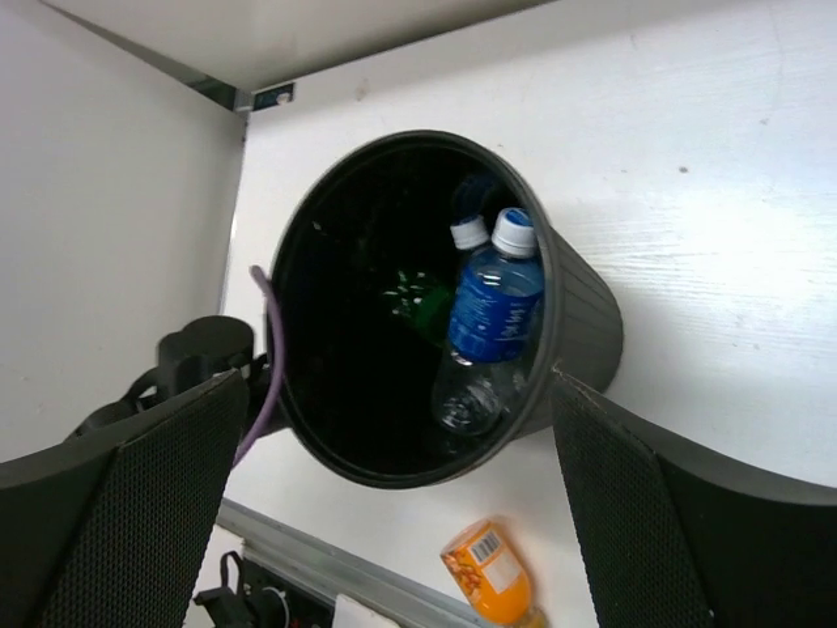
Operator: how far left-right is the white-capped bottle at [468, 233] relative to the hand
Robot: 4.8 centimetres to the right, roughly.
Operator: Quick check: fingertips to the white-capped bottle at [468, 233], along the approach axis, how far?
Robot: Around 25.8 centimetres to go.
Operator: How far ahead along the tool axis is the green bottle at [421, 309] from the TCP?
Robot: 22.1 centimetres forward.
